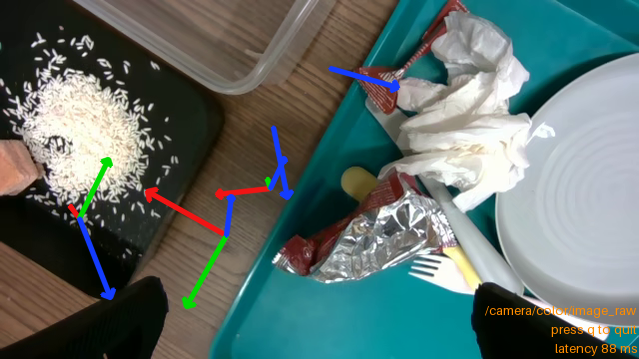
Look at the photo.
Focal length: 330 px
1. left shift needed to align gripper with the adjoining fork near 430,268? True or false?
false
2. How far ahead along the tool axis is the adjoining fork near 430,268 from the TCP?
0.123 metres
